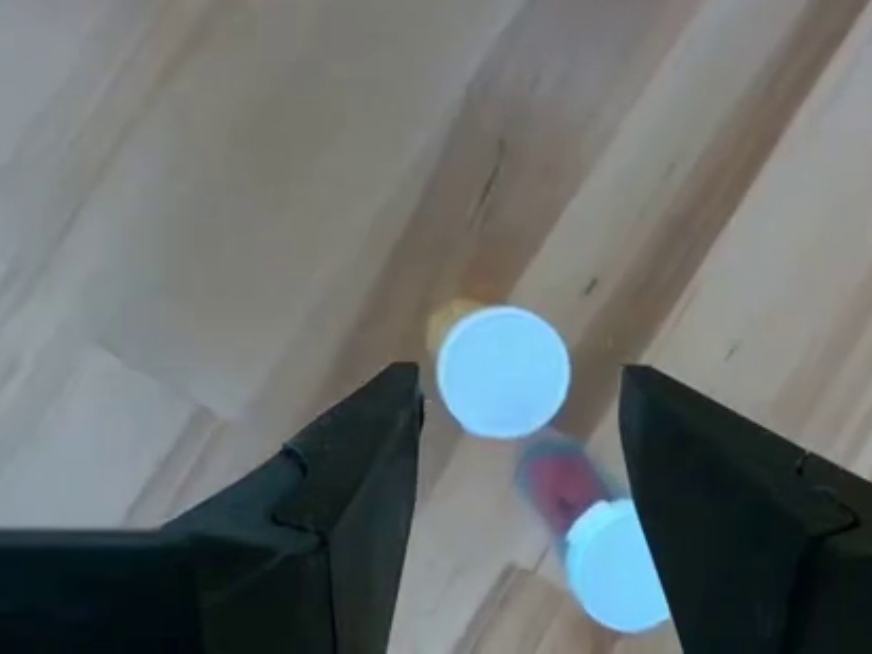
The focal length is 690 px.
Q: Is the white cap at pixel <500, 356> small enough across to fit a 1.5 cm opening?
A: no
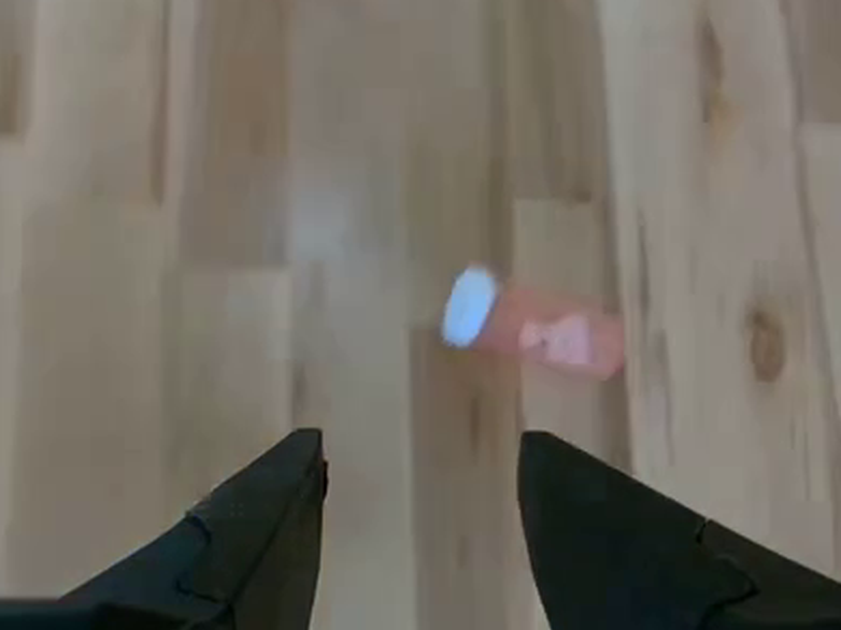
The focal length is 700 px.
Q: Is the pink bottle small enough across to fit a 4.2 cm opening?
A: yes
